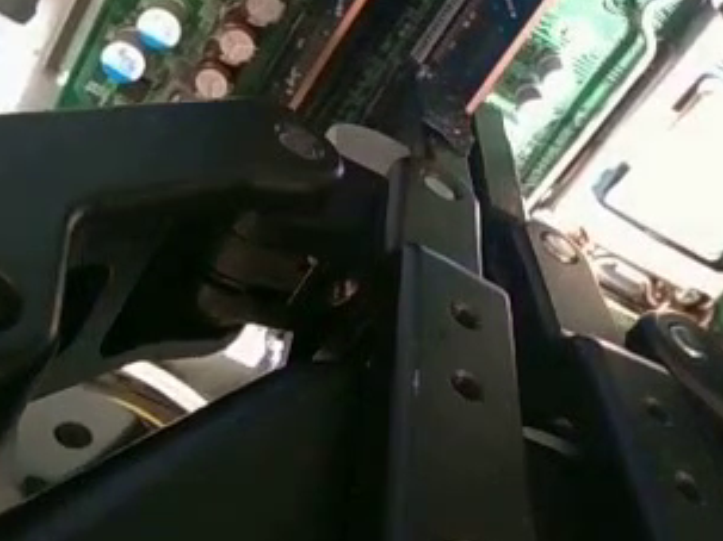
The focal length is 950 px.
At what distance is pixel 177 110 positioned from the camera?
106 millimetres

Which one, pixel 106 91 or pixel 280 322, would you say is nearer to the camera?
pixel 280 322

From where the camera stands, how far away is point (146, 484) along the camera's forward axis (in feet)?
0.228

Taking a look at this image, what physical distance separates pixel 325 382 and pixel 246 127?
0.036 metres

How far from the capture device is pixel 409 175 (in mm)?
123

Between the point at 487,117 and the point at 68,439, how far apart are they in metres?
0.153

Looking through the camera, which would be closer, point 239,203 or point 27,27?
point 239,203

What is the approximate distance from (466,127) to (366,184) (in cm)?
3.2

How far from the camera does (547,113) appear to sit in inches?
7.21

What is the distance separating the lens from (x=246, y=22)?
0.535 feet

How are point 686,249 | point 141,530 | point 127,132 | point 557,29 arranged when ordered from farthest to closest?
point 686,249 → point 557,29 → point 127,132 → point 141,530

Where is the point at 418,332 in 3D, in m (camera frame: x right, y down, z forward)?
(0.005, 0.006, 0.088)

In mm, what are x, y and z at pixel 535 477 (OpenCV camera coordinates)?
(16, 19, 88)

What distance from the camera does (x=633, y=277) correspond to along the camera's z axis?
204 mm

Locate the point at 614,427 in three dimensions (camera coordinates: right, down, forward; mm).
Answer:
(23, 14, 88)

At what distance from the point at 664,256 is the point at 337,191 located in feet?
0.355

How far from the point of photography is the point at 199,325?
107 mm

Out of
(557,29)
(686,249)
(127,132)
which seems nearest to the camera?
(127,132)

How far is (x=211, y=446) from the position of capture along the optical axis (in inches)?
2.97

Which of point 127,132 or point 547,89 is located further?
point 547,89

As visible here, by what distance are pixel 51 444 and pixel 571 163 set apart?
152 mm

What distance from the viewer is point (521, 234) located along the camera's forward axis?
0.132m

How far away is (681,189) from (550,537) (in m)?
0.124
